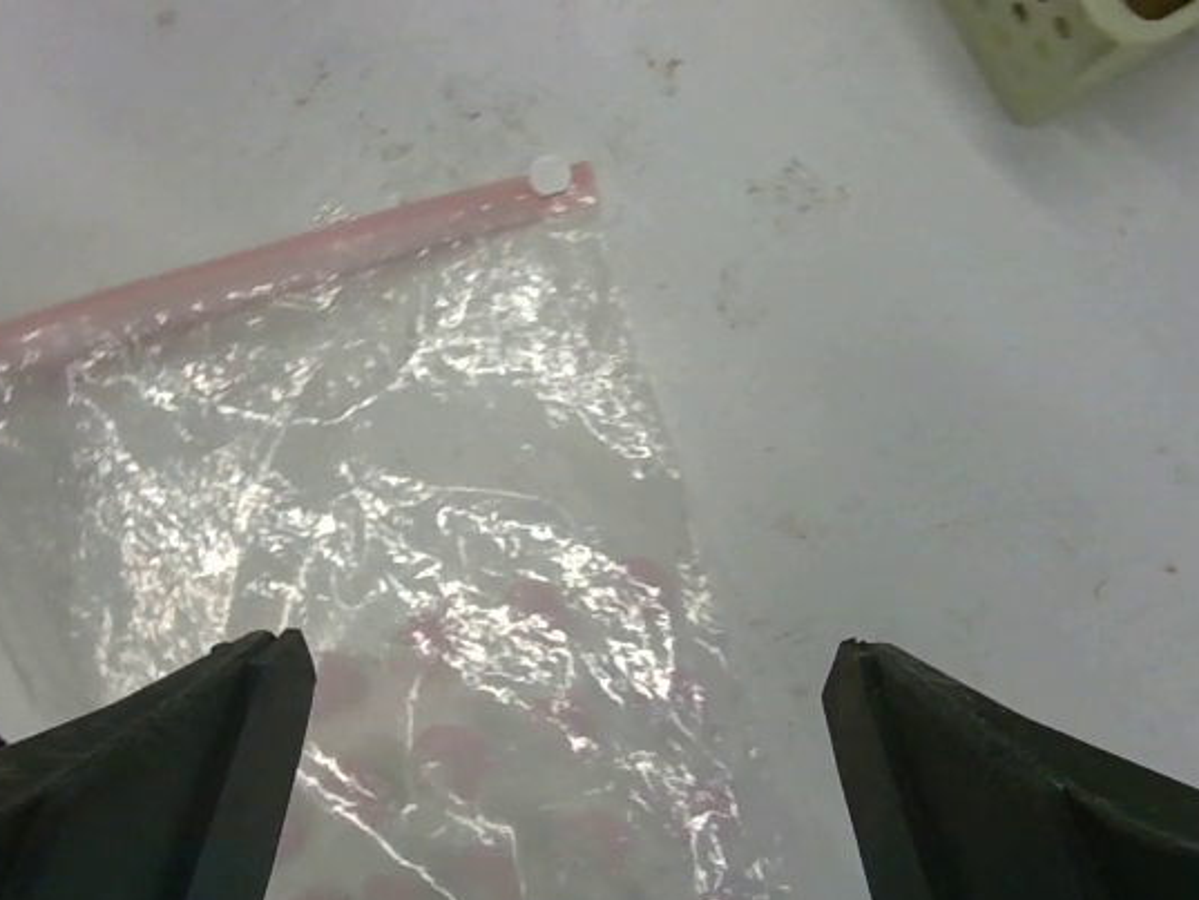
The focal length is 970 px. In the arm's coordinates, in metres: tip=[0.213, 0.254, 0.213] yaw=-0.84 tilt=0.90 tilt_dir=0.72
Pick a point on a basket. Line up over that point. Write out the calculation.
Basket: at (1088, 54)
Spot straight below the gripper: (562, 599)
Offset right in the image: about 0.168 m
Offset up in the image: about 0.177 m
Image right, in the arm's axes = (cos(yaw), sin(yaw)) = (cos(-0.84), sin(-0.84)) = (0.667, -0.745)
Image up, in the arm's axes = (-sin(yaw), cos(yaw)) = (0.745, 0.667)
Move = offset right * image right + offset up * image up = 0.168 * (0.667, -0.745) + 0.177 * (0.745, 0.667) = (0.244, -0.007) m
Goal = tip + move = (0.213, 0.254) + (0.244, -0.007) = (0.457, 0.247) m
Distance to move = sqrt(0.244^2 + (-0.007)^2) = 0.244 m
Lined up to begin with (within 0.02 m)? 0.244 >= 0.02, so no
